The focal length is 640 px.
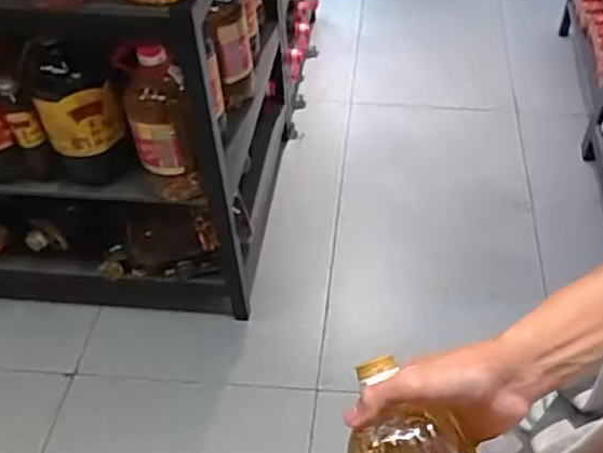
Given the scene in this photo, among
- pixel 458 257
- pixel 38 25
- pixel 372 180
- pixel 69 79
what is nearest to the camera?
pixel 38 25

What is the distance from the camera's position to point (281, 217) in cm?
238.7

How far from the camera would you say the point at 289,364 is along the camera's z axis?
1.588 m

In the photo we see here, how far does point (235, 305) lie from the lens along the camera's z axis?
5.367 feet

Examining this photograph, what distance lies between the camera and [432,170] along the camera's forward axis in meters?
2.210

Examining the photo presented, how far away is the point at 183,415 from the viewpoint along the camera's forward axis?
151.1 centimetres

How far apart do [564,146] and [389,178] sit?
0.641m

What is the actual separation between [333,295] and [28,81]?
90.9 cm

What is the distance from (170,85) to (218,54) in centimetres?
21.7

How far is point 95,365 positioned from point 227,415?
0.338 m

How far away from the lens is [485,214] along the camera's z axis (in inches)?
81.41

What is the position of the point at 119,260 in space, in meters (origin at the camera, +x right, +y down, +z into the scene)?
(-0.428, 0.085, 1.577)

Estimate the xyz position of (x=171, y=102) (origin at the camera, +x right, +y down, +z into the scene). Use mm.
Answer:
(-250, -238, 1318)

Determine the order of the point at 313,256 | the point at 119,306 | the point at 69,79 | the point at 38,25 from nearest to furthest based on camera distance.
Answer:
the point at 38,25
the point at 69,79
the point at 119,306
the point at 313,256

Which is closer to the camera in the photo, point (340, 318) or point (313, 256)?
point (340, 318)

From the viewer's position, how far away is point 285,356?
1610mm

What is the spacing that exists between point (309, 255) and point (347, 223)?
58.6 cm

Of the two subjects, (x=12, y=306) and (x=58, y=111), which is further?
(x=12, y=306)

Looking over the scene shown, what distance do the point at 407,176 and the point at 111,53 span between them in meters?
1.184

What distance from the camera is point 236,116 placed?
161.4cm

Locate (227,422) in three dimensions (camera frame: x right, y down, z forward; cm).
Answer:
(-17.3, 46.6, 151.0)

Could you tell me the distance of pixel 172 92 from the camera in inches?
51.21

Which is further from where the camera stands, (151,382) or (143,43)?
(151,382)
